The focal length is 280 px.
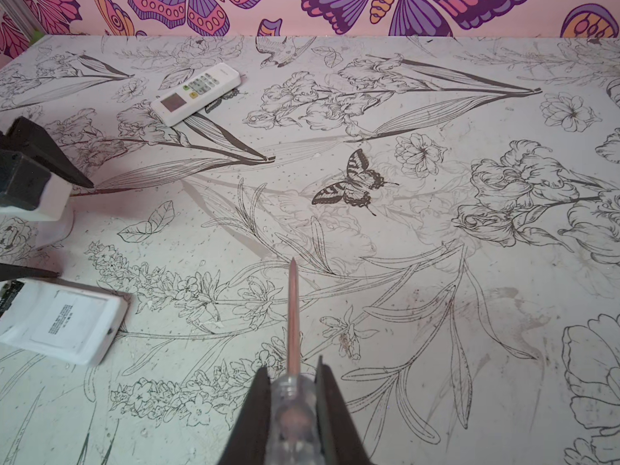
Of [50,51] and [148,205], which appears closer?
[148,205]

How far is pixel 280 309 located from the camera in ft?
0.819

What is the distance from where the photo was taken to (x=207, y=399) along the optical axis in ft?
0.718

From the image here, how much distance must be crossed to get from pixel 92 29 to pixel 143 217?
1.917 ft

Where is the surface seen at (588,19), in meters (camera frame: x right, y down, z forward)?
(0.398, -0.287, 0.425)

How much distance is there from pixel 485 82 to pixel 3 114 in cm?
75.5

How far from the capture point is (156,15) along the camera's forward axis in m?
0.543

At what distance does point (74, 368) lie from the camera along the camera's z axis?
236mm

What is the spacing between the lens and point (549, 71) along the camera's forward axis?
1.247ft

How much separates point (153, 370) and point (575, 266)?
0.359 m

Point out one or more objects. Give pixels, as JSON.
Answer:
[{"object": "screwdriver", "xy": [293, 307]}]

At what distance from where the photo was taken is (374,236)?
0.279m

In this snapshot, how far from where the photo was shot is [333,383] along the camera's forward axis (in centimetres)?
8.1

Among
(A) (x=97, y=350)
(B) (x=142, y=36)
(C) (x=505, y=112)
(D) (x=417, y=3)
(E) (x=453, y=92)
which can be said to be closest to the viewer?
(A) (x=97, y=350)

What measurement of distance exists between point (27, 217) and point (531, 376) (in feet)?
1.242

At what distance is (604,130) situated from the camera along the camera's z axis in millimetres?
323

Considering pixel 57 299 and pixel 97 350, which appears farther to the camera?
pixel 57 299

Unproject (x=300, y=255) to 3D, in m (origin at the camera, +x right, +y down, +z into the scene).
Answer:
(-0.010, 0.020, 0.274)
